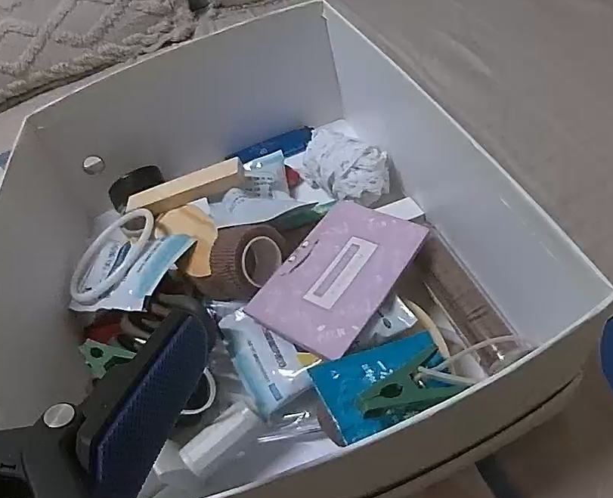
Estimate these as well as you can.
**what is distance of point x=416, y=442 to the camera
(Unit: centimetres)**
13.6 centimetres

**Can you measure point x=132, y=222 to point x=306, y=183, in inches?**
5.4 inches

